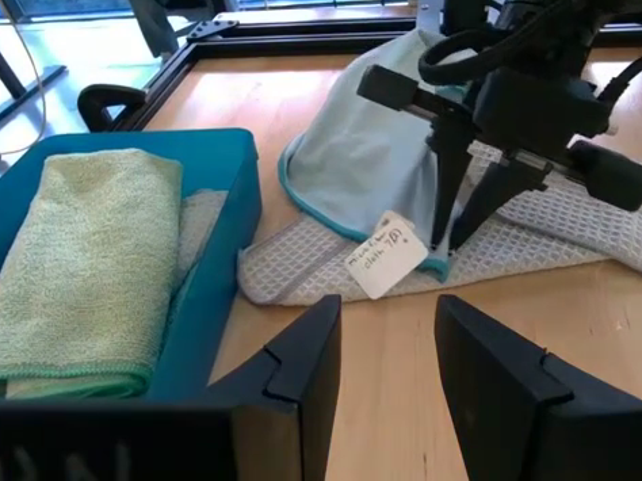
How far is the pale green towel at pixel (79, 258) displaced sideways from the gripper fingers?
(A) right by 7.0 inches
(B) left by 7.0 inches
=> B
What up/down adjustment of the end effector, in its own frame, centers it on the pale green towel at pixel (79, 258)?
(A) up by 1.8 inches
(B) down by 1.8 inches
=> B
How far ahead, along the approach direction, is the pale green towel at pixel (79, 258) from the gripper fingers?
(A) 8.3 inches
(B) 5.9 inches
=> B
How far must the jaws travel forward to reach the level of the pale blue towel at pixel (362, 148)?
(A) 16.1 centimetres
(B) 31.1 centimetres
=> B
